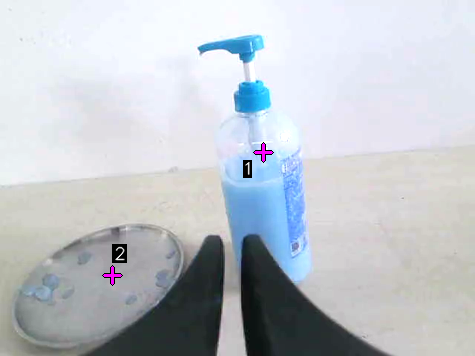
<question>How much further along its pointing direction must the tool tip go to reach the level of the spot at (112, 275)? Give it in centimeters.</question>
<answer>30.1</answer>
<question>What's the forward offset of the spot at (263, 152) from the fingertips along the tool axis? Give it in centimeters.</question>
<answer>22.4</answer>
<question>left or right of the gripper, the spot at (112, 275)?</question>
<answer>left</answer>
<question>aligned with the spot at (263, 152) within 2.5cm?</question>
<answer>no</answer>
